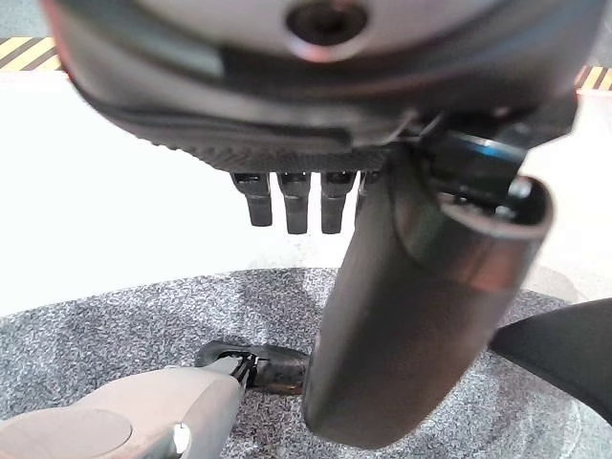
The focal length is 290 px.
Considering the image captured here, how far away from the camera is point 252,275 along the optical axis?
484 millimetres

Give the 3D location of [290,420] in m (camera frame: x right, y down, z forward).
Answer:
(-0.045, 0.270, 0.448)

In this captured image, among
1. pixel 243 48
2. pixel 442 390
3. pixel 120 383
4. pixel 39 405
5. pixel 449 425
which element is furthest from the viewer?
pixel 449 425

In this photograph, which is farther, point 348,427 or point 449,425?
point 449,425

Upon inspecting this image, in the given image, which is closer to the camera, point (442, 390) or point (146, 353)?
point (442, 390)

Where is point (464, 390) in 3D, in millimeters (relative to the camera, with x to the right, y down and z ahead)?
(247, 251, 501)

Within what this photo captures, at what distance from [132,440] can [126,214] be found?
0.404m

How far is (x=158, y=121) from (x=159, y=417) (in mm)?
207

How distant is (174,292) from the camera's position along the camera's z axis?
0.458 m

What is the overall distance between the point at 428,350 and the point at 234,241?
0.462m

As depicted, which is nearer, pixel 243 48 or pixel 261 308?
pixel 243 48

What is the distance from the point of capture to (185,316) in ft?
1.486

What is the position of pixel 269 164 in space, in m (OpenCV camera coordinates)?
(-0.014, -0.022, 0.082)

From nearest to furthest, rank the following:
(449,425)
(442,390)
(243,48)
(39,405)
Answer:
(243,48) < (442,390) < (39,405) < (449,425)

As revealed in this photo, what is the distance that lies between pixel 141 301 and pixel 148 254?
0.240 ft

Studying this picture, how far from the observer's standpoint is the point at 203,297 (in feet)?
1.520

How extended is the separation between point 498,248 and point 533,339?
1.679 feet

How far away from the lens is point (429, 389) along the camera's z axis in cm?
6.8

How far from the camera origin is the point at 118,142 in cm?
49.7

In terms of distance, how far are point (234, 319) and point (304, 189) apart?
37.1cm

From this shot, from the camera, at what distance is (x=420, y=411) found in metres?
0.074

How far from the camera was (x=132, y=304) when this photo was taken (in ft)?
1.453

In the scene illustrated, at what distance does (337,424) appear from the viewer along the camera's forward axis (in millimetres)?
87
